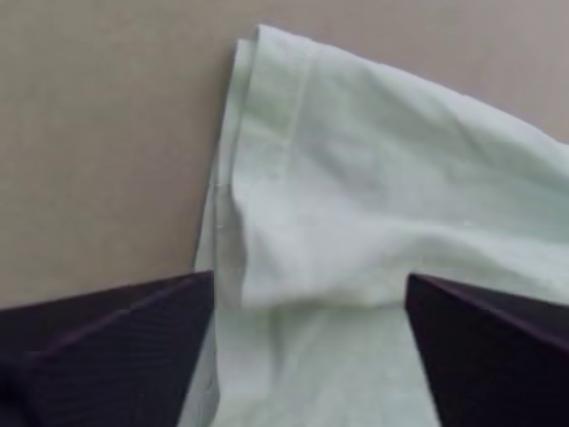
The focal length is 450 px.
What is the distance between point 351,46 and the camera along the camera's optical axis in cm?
19.3

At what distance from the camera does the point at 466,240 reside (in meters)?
0.205

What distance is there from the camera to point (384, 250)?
0.191 m

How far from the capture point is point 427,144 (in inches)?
7.26

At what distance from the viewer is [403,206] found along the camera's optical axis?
195mm

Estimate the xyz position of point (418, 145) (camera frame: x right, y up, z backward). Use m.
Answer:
(0.057, 0.028, -0.184)

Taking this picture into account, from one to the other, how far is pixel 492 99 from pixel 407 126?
76mm

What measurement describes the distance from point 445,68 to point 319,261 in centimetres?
11.8

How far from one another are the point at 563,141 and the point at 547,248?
6.8 centimetres

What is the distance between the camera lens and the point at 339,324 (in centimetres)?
19.4

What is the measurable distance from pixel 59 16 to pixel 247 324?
0.149 m

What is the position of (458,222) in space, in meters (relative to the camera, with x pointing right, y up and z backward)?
(0.083, -0.005, -0.205)

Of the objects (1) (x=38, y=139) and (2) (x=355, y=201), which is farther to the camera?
(2) (x=355, y=201)

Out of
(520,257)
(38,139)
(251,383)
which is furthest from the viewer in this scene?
(520,257)

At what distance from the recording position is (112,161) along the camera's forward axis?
0.541 ft

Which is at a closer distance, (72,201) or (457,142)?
(72,201)

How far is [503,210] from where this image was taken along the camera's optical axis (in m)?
0.210

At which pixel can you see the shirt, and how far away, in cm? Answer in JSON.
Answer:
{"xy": [328, 397], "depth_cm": 19.3}
